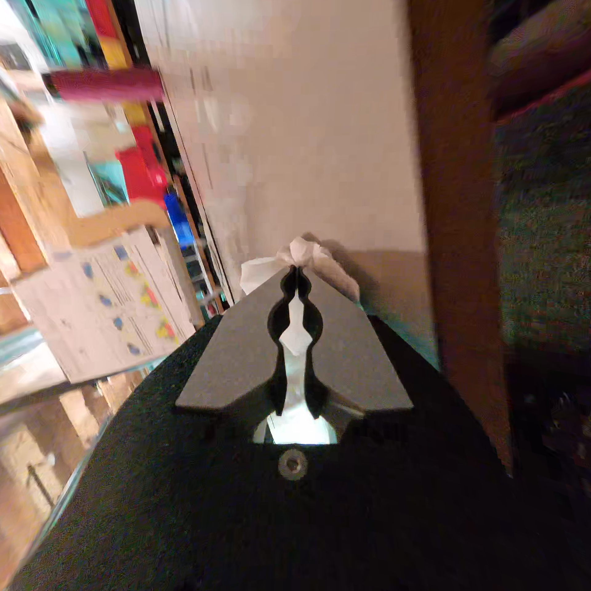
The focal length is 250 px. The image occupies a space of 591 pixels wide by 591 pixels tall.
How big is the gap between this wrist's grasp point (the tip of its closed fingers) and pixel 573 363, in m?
0.875

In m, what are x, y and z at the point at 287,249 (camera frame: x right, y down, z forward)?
(-0.005, -0.027, 0.148)

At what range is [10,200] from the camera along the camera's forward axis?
411.3cm

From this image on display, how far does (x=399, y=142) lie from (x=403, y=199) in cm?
1.5

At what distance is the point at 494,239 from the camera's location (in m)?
0.072

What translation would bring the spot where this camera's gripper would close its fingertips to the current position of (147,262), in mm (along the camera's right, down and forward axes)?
(-320, -57, 385)

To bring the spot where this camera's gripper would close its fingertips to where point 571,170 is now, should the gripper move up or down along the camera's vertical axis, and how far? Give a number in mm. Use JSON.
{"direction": "up", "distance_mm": 255}

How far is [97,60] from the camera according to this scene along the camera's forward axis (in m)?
2.516

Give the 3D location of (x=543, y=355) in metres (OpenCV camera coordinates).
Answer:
(0.688, 0.165, 0.689)

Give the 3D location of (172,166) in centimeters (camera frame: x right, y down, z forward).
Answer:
(-80.7, -84.7, 162.3)

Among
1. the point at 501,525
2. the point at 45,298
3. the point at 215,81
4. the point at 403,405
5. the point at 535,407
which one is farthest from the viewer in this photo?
the point at 45,298

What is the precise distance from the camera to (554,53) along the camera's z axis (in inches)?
3.39

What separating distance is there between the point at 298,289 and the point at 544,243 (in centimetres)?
79.4

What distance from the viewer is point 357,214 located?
0.315 ft

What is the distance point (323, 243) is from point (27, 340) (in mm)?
3940

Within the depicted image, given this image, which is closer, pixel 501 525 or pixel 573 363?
pixel 501 525

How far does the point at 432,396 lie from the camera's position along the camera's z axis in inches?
2.67

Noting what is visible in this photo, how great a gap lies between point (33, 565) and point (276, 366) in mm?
56

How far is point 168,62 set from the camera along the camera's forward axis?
41.2 cm

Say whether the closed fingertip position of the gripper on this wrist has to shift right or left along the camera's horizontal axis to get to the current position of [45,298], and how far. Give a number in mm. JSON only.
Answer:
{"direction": "left", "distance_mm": 616}

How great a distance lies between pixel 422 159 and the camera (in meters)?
0.067

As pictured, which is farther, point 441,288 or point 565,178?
point 565,178

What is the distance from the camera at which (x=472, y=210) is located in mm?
69

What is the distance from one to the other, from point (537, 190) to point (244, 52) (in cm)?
76.7

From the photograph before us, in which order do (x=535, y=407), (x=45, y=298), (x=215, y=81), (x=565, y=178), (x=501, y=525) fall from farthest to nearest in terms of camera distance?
1. (x=45, y=298)
2. (x=565, y=178)
3. (x=535, y=407)
4. (x=215, y=81)
5. (x=501, y=525)

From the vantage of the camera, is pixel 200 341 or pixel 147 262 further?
pixel 147 262

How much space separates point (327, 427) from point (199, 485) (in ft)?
0.657
